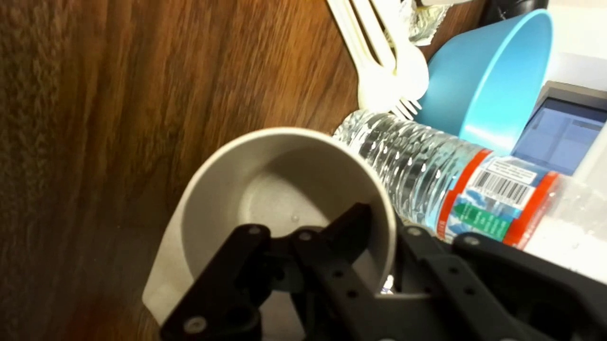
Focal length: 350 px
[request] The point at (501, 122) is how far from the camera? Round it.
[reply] 37 cm
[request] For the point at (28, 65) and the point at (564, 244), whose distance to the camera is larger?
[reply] the point at (564, 244)
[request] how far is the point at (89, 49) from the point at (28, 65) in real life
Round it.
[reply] 2 cm
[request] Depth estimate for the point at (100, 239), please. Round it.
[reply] 18 cm
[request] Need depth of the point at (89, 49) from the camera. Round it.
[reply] 14 cm
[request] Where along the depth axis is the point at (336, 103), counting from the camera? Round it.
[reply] 26 cm
